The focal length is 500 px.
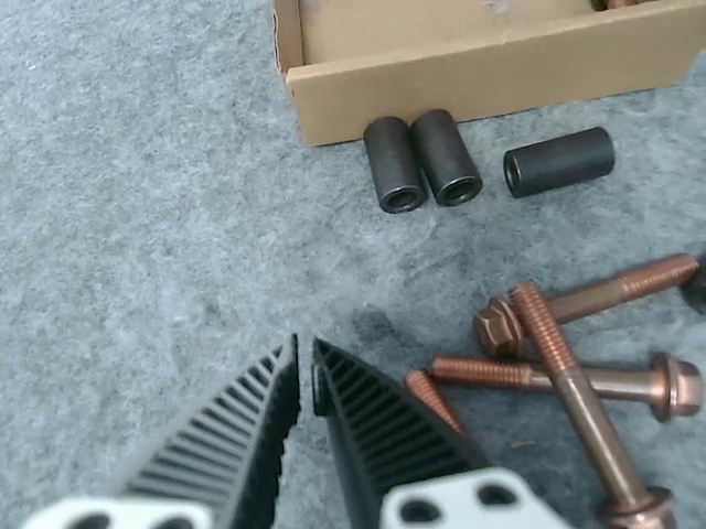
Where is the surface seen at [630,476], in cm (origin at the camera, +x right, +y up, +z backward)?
(7.2, -5.3, -12.8)

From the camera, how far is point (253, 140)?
205 millimetres

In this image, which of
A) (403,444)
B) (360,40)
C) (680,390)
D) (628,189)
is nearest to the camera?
(403,444)

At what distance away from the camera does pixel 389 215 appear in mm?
181

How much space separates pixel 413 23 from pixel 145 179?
130 millimetres

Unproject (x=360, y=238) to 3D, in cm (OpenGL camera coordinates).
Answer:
(0.3, 1.1, -18.0)

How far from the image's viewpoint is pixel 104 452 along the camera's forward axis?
0.559ft

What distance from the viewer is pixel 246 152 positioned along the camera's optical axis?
0.203m

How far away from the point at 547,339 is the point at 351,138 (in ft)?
0.339

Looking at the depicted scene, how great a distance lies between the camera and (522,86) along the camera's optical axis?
17.6 centimetres

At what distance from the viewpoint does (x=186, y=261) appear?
19.1 centimetres

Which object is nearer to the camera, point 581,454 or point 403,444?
point 403,444

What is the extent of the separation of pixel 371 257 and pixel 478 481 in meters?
0.108

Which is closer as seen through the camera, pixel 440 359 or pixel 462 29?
pixel 440 359

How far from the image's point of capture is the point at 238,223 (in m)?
0.192

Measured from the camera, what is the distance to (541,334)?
0.459 feet

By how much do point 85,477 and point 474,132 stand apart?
184 millimetres

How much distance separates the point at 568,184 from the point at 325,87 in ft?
0.292

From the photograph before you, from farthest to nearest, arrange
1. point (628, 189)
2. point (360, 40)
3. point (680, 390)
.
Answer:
point (360, 40)
point (628, 189)
point (680, 390)

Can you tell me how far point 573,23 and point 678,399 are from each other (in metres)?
0.114

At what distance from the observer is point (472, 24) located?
204 mm

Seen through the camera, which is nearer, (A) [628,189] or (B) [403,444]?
(B) [403,444]

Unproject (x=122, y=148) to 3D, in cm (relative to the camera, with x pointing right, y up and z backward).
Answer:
(-9.9, 5.2, -21.7)
